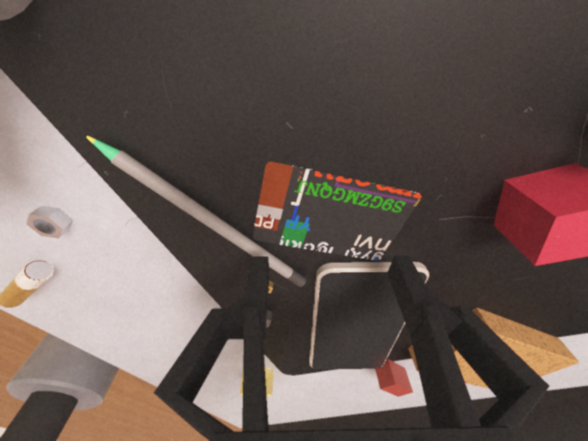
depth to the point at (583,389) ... 39.8 centimetres.
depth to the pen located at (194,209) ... 13.1 centimetres.
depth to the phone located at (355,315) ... 19.3 centimetres.
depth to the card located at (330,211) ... 14.0 centimetres.
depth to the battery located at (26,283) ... 15.9 centimetres.
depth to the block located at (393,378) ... 24.6 centimetres.
